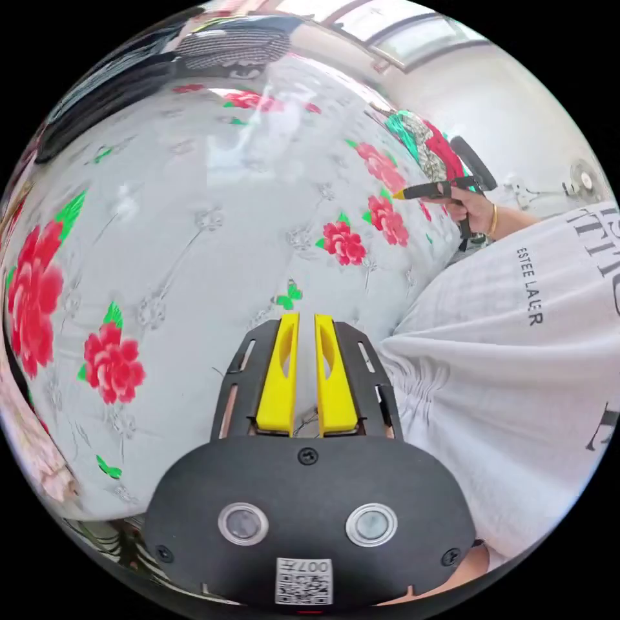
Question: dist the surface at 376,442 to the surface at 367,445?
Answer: 3 mm

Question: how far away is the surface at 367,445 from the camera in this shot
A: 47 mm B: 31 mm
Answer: A

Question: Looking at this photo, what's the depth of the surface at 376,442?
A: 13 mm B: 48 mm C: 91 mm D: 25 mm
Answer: B

